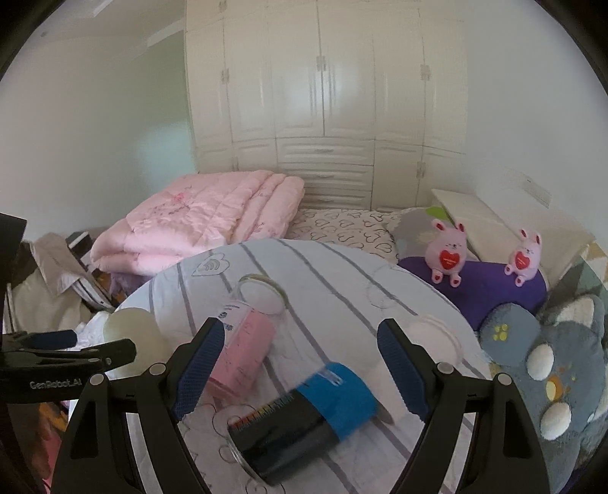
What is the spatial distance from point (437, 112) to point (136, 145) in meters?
3.141

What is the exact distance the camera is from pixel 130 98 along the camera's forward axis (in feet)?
5.668

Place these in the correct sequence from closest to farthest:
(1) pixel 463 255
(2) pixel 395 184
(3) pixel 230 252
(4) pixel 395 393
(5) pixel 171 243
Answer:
(4) pixel 395 393 < (3) pixel 230 252 < (1) pixel 463 255 < (5) pixel 171 243 < (2) pixel 395 184

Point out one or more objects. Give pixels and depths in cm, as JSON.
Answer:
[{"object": "purple cushion", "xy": [490, 288], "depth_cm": 49.8}]

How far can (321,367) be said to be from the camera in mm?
231

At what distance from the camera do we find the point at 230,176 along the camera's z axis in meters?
1.415

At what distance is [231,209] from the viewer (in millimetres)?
1014

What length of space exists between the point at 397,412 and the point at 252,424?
0.372 feet

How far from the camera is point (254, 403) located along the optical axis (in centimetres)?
19.9

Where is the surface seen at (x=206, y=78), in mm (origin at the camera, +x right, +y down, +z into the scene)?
(-813, -1590, 1456)

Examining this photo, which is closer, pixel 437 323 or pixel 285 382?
pixel 437 323

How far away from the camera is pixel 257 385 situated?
216mm

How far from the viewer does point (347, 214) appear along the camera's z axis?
1489 millimetres

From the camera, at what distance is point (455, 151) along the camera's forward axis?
143.3 centimetres

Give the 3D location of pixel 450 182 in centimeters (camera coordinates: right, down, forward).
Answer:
(126.3, -65.6, 159.5)

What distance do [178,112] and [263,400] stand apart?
142.76 inches

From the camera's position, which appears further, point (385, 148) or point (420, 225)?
point (385, 148)

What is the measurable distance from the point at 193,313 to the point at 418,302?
12.33 inches
